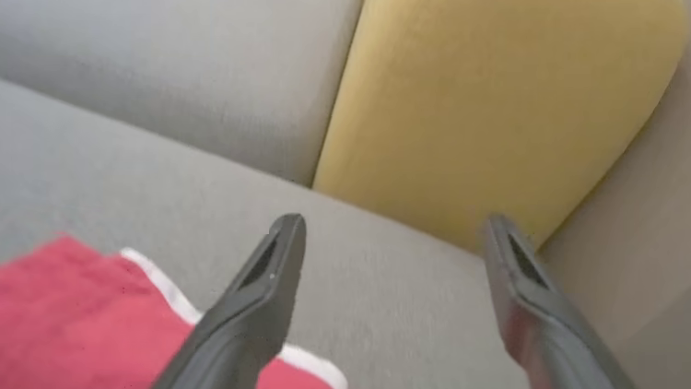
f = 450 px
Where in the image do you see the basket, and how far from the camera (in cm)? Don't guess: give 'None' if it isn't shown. None
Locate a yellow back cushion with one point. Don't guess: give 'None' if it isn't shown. (507, 51)
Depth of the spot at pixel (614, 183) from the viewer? 49 centimeters.
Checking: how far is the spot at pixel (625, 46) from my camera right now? 41 centimeters.
